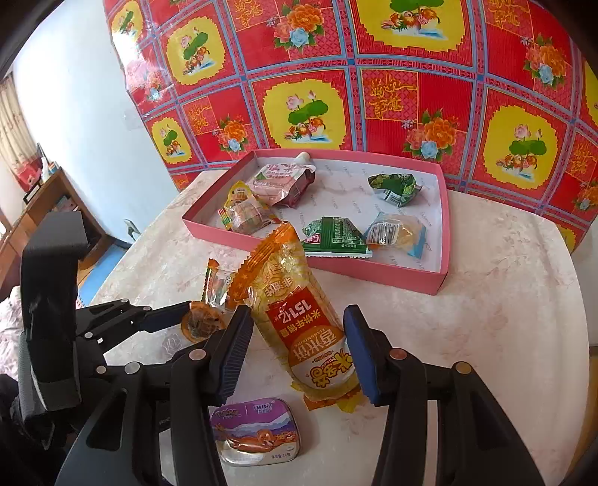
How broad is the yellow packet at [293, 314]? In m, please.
0.038 metres
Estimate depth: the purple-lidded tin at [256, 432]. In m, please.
0.108 metres
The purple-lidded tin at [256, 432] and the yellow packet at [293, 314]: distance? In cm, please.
8.5 centimetres
